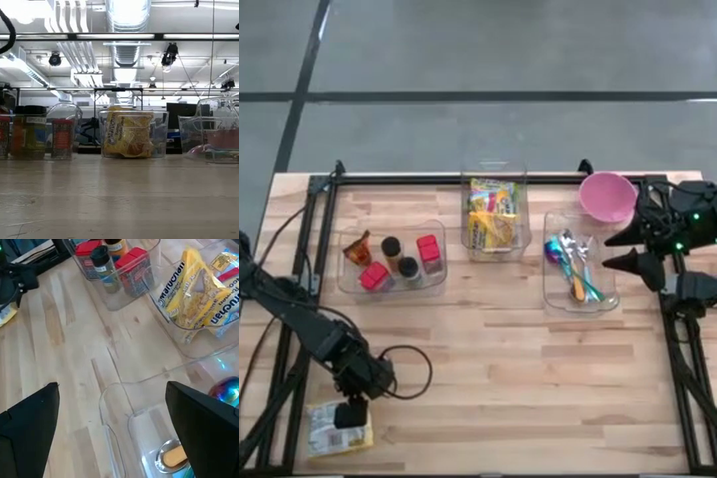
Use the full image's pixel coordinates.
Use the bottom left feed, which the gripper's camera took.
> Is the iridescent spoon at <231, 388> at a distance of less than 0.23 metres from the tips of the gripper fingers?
no
